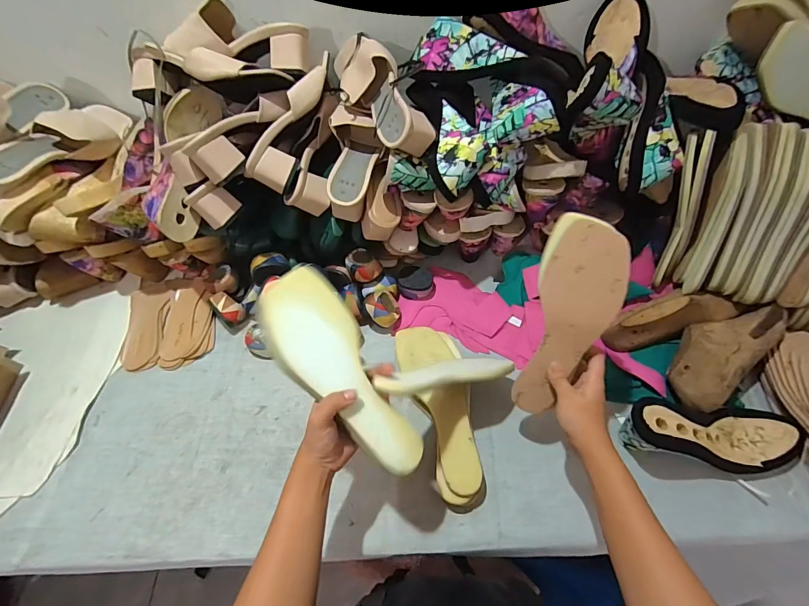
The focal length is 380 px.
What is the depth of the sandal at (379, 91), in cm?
56.3
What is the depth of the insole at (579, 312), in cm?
44.5
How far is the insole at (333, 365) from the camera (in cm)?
40.7
